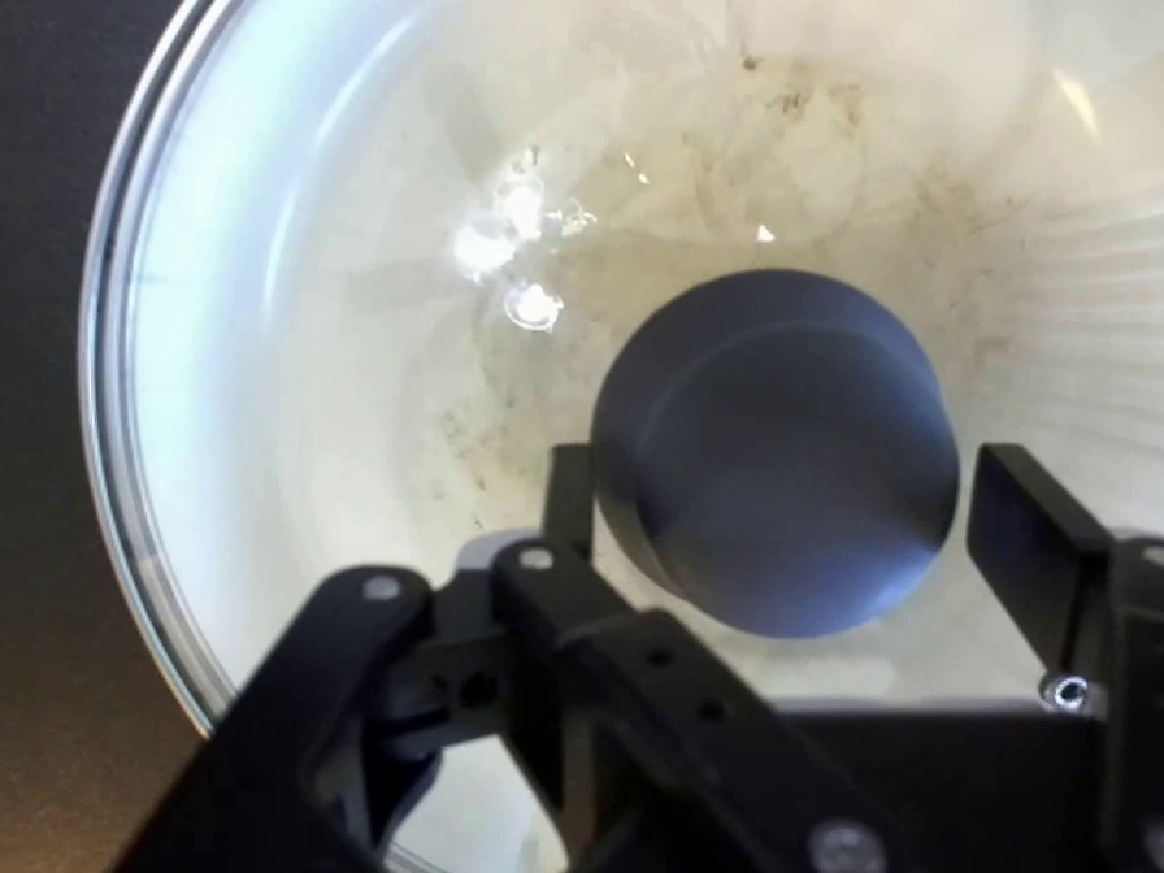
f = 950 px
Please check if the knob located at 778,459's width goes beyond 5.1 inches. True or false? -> false
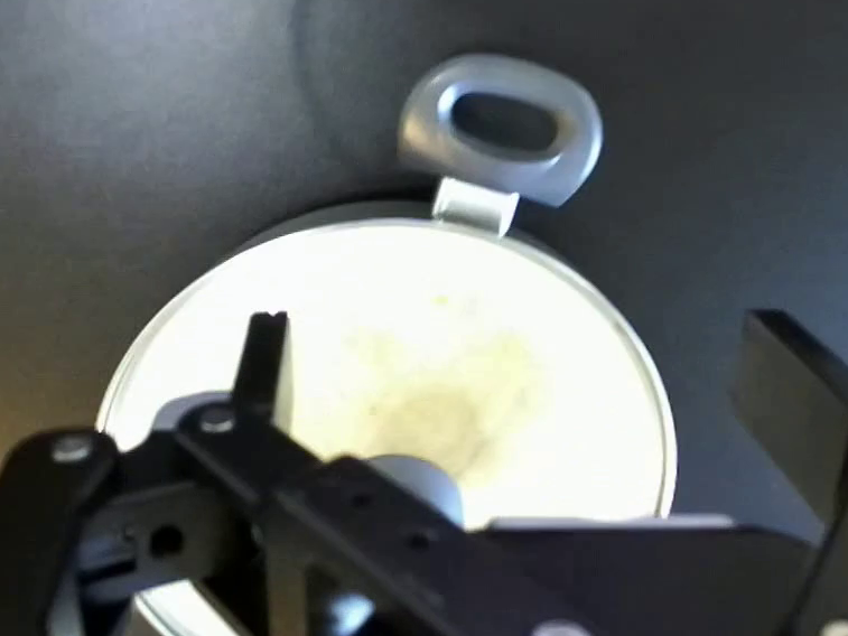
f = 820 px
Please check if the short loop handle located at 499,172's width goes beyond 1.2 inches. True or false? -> true
